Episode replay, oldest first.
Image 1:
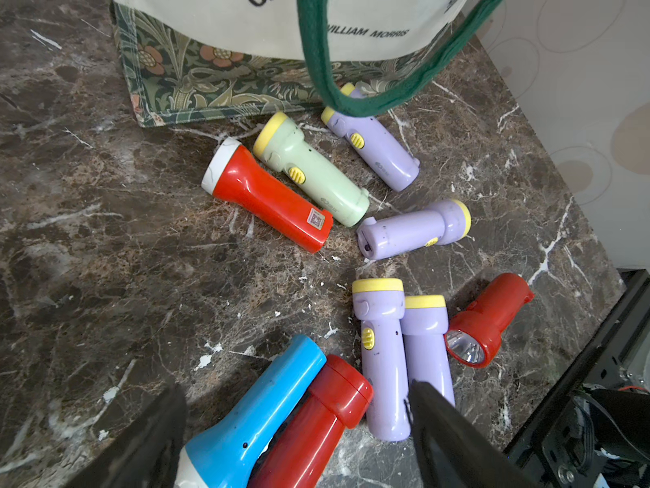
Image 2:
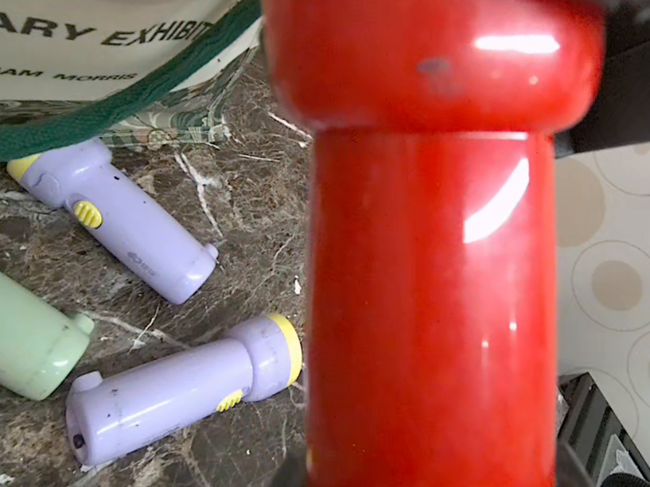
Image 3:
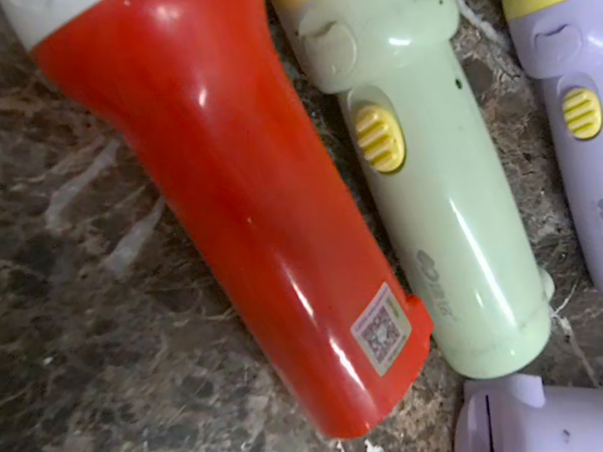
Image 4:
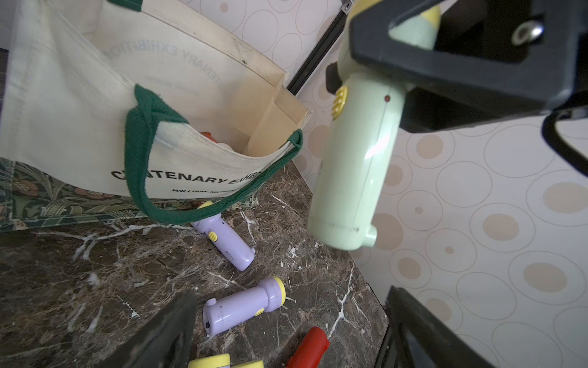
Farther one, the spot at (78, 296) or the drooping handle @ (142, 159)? The spot at (78, 296).
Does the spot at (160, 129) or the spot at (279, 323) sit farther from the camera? The spot at (279, 323).
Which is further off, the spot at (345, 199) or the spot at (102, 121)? The spot at (102, 121).
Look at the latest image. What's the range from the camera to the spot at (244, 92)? 381 mm.
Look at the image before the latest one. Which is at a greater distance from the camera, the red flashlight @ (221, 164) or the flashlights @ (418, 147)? The flashlights.
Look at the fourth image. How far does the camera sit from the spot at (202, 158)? 180 mm.
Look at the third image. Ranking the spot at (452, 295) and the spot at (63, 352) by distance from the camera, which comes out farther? The spot at (452, 295).
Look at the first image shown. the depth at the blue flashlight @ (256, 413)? 182 mm.
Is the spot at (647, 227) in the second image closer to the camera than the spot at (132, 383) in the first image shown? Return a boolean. False
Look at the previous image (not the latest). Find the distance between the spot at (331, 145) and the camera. 172 mm.
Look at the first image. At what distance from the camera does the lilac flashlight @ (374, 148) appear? 308 mm.
